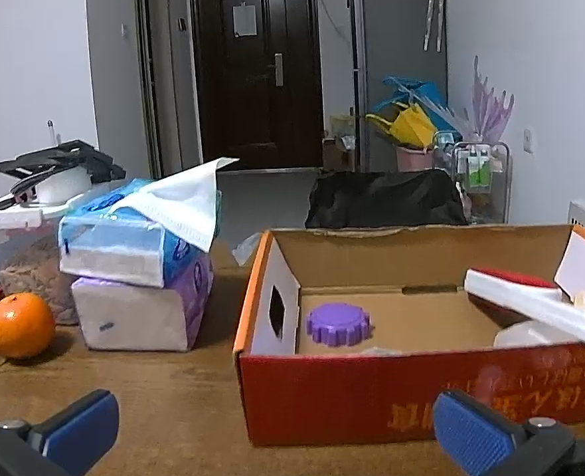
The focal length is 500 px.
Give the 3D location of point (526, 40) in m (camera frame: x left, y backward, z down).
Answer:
(-0.889, -1.635, -0.758)

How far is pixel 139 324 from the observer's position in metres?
0.40

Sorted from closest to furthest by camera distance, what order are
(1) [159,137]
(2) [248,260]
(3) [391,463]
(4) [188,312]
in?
(3) [391,463], (4) [188,312], (2) [248,260], (1) [159,137]

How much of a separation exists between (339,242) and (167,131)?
11.716 ft

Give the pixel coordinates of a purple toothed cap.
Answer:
[338,325]

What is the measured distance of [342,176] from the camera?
1.54 meters

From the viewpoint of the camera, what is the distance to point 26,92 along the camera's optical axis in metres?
2.44

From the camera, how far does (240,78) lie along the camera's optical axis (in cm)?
456.7

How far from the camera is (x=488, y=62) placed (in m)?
2.10

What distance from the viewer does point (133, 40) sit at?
3.09m

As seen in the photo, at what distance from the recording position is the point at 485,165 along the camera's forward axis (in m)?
1.82

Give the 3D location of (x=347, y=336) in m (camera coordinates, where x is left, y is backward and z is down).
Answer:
(-0.046, -0.404, 0.081)

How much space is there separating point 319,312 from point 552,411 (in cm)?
21.7

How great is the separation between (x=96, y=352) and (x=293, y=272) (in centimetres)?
20.7

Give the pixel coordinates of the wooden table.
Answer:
[161,413]

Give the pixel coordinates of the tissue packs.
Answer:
(141,280)

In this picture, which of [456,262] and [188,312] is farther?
[456,262]

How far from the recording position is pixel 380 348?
1.326ft

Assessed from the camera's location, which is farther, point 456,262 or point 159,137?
point 159,137

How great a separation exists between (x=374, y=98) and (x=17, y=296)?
9.022 ft
